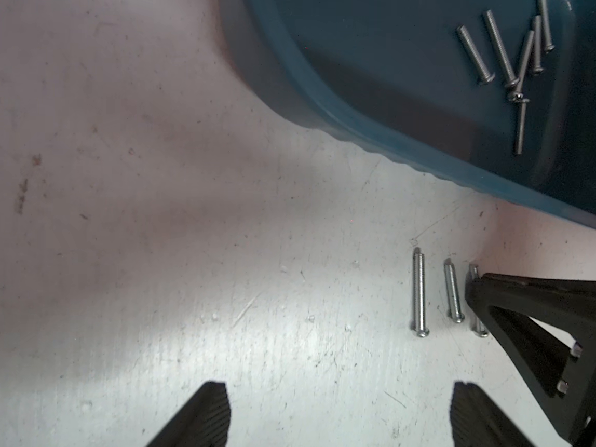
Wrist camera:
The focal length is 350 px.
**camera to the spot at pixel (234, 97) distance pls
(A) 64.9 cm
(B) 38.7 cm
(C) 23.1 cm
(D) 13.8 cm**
(D)

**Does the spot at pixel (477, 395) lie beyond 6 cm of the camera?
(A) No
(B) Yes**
(B)

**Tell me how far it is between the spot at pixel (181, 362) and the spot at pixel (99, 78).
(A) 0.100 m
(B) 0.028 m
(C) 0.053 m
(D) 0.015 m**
(A)

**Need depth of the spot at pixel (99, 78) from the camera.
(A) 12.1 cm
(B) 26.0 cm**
(A)

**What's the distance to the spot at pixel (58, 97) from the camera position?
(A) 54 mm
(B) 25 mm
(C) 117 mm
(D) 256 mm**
(C)

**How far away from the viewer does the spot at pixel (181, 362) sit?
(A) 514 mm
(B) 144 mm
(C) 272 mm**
(B)

